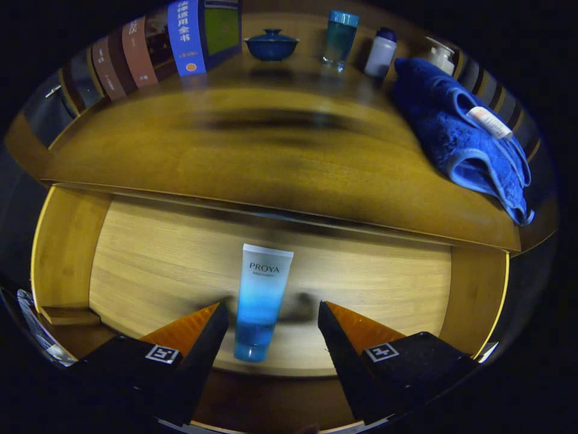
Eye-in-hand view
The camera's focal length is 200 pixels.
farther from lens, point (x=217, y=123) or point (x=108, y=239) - Point (x=108, y=239).
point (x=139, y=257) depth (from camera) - 13.8 cm.
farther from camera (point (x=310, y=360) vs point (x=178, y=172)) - Point (x=310, y=360).
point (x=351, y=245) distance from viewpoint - 16.2 cm.
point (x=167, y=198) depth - 8.3 cm.
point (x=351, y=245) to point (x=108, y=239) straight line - 24.1 cm.
